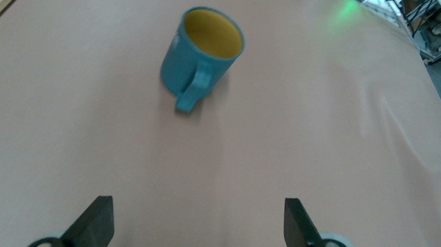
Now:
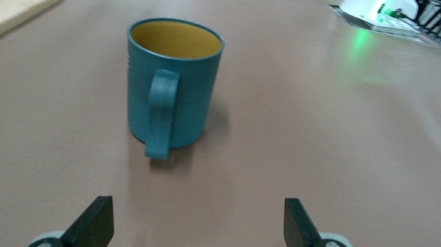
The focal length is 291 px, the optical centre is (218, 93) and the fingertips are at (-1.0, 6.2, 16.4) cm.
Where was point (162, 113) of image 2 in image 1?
[196, 92]
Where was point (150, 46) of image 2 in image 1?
[195, 37]
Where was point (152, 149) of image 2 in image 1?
[182, 107]
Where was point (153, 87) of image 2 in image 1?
[194, 82]
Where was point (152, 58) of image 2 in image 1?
[197, 54]
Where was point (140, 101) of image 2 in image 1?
[177, 71]
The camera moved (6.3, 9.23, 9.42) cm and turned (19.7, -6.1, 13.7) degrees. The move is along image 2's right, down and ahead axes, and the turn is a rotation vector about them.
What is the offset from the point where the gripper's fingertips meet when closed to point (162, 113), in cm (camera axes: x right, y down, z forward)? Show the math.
Same point in image 1: (196, 92)
Lens distortion: small
With the camera's turn undone = (196, 92) rotated by (-19.7, 6.1, -13.7) degrees = (240, 197)
Disparity in y = 197 - 113 = 84 px
Pixels from centre = 197 - 93 = 104 px
Depth = (focal length × move down - pixels from centre × move ahead) / disparity = (291 × 9.23 - 104 × 9.42) / 84 = (2685.93 - 979.68) / 84 = 1706.25 / 84 = 20.3 cm
Right of the camera = (x - centre x) × depth / focal length = (162 - 218) × 20.3 / 291 = -3.9 cm
Down from the camera = (y - centre y) × depth / focal length = (113 - 93) × 20.3 / 291 = 1.4 cm
Offset = (right, down, depth) - fingertips = (-3.9, 1.4, 20.3) - (-1.0, 6.2, 16.4) = (-2.9, -4.8, 3.9) cm
Would closing now pinch that exact spot? no
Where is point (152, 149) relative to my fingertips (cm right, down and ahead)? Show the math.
Same point in image 1: (182, 107)
Lens distortion: small
With the camera's turn undone = (182, 107) rotated by (-19.7, 6.1, -13.7) degrees = (229, 217)
Disparity in x = 229 - 152 = 77 px
Pixels from centre = 229 - 218 = 11 px
Depth = (focal length × move right - pixels from centre × move ahead) / disparity = (291 × 6.3 - 11 × 9.42) / 77 = (1833.3 - 103.62) / 77 = 1729.68 / 77 = 22.5 cm
Right of the camera = (x - centre x) × depth / focal length = (152 - 218) × 22.5 / 291 = -5.1 cm
Down from the camera = (y - centre y) × depth / focal length = (149 - 93) × 22.5 / 291 = 4.3 cm
Offset = (right, down, depth) - fingertips = (-5.1, 4.3, 22.5) - (-1.0, 6.2, 16.4) = (-4.1, -1.9, 6.1) cm
Would closing now pinch that exact spot? no
